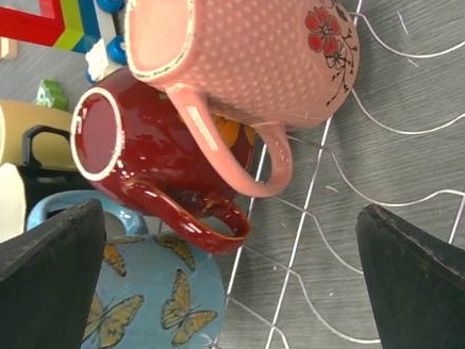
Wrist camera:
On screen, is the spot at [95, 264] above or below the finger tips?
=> Below
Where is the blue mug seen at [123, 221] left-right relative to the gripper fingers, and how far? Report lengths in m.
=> 0.084 to the left
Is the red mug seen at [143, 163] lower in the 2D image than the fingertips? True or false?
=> False
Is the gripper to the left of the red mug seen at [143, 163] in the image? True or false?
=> False
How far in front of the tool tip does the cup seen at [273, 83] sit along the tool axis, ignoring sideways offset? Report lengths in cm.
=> 8.3
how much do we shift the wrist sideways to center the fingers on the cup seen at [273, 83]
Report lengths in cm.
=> 1.9 to the right
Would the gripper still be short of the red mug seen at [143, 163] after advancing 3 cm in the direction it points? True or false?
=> True
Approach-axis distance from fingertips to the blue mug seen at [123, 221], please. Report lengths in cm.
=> 10.5
